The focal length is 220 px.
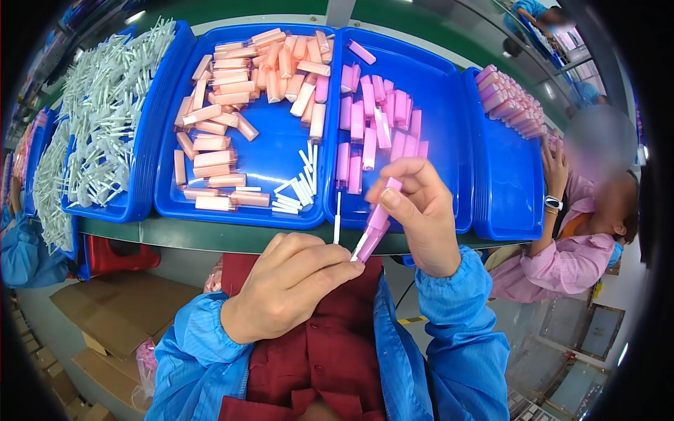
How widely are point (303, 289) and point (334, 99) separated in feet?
0.76

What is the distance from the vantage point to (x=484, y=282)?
0.19 meters

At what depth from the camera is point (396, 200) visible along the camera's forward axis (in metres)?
0.18

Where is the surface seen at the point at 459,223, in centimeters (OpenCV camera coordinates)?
(21.8, 1.5, 30.8)

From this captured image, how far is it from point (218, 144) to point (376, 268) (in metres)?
0.42

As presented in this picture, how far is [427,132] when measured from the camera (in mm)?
348

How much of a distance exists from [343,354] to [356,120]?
0.974 ft

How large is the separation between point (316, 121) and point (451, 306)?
0.30 m

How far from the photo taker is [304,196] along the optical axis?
274 millimetres

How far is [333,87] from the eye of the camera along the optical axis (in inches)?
10.01

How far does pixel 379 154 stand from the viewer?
275mm

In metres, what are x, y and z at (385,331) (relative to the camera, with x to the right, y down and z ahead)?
(0.075, 0.154, 0.243)

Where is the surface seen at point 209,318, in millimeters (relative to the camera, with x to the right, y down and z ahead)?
(-137, 122, 199)

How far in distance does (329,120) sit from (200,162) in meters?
0.17

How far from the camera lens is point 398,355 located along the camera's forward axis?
0.19 meters

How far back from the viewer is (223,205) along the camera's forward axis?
0.803ft

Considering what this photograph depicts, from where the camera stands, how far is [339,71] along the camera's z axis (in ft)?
0.84
